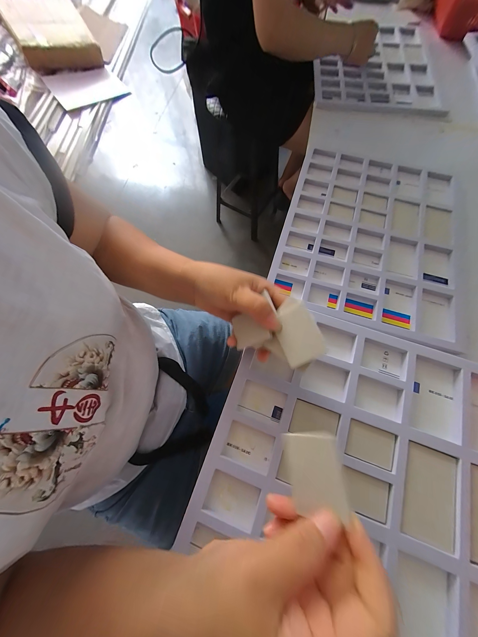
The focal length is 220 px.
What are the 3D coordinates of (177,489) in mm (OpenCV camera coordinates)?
(-105, 294, 378)

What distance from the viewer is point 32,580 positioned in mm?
205

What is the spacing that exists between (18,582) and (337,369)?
14.89 inches

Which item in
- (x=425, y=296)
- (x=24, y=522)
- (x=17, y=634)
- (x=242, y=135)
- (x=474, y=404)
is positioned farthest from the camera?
(x=242, y=135)

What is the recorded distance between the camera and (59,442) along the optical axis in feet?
0.552

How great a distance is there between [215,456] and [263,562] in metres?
0.130

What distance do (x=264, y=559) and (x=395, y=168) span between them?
2.371 feet

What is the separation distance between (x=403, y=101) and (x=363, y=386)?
829 mm

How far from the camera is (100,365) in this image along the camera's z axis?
7.96 inches

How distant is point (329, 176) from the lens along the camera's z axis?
502mm

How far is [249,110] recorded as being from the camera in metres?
0.882

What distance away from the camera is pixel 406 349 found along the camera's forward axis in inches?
11.29

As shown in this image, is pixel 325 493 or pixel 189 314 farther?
pixel 189 314

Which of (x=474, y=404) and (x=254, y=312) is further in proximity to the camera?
(x=474, y=404)

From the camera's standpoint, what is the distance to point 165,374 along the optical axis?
34.0cm

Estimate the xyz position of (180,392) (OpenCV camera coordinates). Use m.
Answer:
(-0.096, 0.122, 0.359)

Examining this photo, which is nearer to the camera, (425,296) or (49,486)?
(49,486)

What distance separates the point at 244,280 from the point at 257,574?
21.4 cm

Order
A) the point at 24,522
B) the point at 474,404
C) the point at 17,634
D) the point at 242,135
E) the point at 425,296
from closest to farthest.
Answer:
the point at 24,522
the point at 17,634
the point at 474,404
the point at 425,296
the point at 242,135

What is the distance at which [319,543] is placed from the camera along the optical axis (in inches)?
5.13

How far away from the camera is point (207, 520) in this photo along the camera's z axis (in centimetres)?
22.8

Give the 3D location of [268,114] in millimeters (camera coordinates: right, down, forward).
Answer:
(111, -766, 828)

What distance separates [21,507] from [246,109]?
4.043 feet
